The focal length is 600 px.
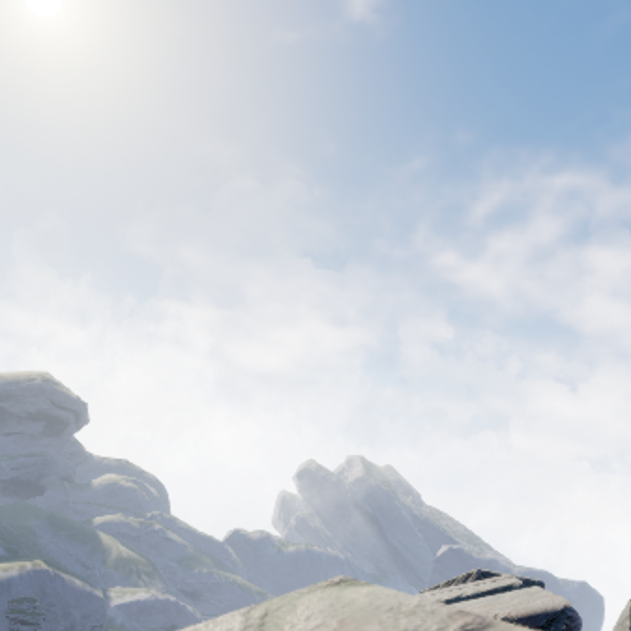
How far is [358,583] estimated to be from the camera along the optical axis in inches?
29.5

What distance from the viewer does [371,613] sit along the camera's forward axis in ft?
2.07

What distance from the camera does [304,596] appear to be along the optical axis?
28.8 inches

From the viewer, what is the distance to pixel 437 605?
0.62m

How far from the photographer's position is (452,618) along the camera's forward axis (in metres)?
0.58

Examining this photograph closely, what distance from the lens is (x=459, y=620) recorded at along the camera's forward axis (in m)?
0.57

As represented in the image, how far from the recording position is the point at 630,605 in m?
8.10
